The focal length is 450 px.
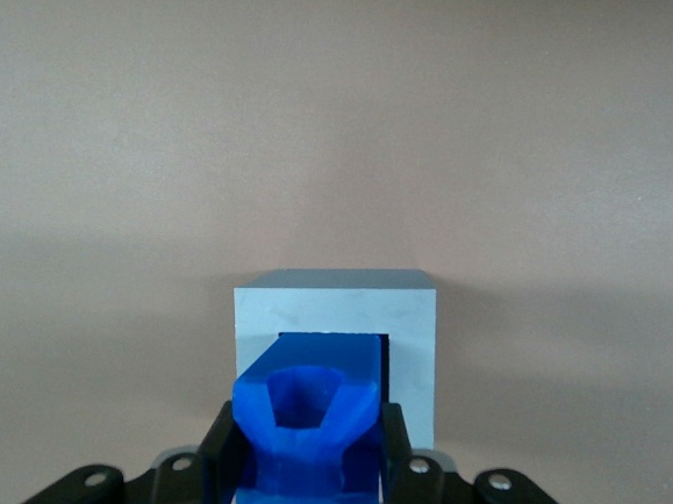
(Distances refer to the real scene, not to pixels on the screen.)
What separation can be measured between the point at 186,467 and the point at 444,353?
20.1 cm

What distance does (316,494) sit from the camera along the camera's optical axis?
13.1cm

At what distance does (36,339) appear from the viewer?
0.973 feet

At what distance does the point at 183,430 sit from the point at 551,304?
0.249 meters

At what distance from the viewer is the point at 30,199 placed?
0.291 metres

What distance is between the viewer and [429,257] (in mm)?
274

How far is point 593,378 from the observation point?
0.271m

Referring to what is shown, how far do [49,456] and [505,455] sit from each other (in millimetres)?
302

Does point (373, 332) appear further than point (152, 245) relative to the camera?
No

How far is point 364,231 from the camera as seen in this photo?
27.6 cm

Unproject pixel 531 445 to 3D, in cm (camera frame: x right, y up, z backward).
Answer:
(12.4, -12.3, -27.6)

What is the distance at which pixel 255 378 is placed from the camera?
0.142 m

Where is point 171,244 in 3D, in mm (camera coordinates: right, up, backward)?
(-104, 5, -286)

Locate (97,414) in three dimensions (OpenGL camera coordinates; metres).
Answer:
(-0.159, -0.108, -0.297)

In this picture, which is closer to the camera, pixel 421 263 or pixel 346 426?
pixel 346 426

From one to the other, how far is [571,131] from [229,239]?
21.7 centimetres

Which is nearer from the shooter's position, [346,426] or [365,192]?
[346,426]

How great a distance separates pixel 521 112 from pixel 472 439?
0.205m

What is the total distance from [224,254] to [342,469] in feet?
0.583

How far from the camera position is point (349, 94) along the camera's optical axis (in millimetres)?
272

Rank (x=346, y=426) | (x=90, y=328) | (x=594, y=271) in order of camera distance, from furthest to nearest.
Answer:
(x=90, y=328) > (x=594, y=271) > (x=346, y=426)

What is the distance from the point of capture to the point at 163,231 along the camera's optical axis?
28.6cm

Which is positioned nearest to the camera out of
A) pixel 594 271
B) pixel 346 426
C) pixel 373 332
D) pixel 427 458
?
pixel 427 458
